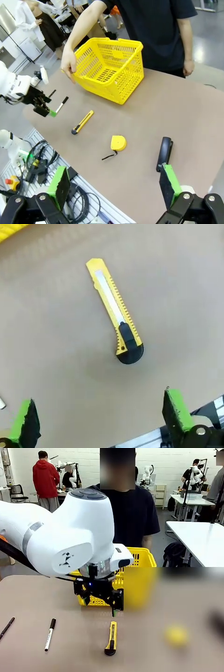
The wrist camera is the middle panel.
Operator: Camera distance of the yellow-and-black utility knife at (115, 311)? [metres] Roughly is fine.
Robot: 0.30 m
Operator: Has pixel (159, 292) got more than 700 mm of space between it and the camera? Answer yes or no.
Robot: no
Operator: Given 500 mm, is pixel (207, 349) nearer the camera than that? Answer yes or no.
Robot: yes
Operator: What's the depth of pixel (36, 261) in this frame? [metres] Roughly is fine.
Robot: 0.29 m
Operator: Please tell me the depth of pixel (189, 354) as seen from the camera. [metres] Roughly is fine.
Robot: 0.31 m
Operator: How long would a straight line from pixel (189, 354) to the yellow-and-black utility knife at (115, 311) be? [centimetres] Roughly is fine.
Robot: 12 cm
